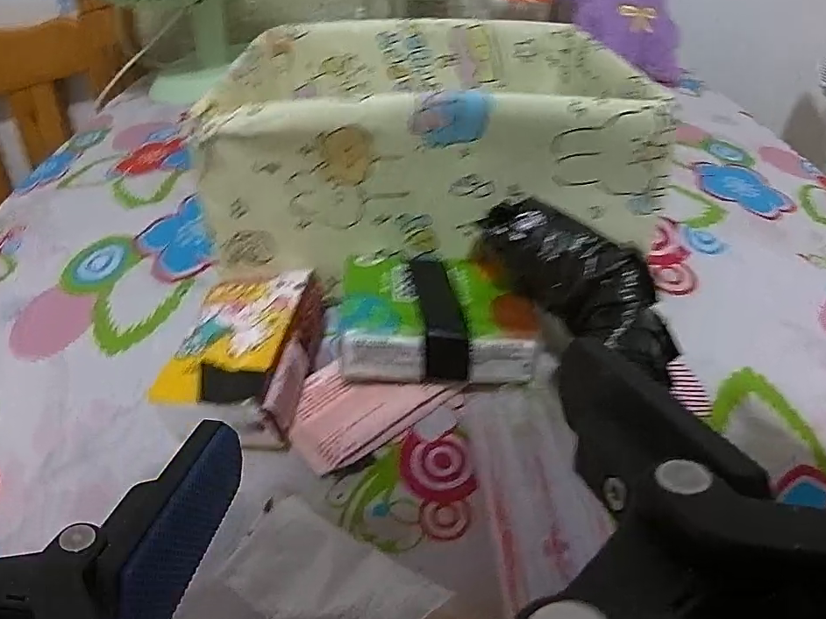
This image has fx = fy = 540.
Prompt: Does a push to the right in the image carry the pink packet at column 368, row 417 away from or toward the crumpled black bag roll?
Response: toward

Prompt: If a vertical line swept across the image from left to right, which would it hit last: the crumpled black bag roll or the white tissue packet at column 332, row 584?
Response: the crumpled black bag roll

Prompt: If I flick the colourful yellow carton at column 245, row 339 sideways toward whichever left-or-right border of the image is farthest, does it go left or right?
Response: right

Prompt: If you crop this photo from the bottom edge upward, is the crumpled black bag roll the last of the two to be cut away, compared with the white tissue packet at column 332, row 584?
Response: yes

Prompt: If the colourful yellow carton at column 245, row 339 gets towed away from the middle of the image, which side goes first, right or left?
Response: left

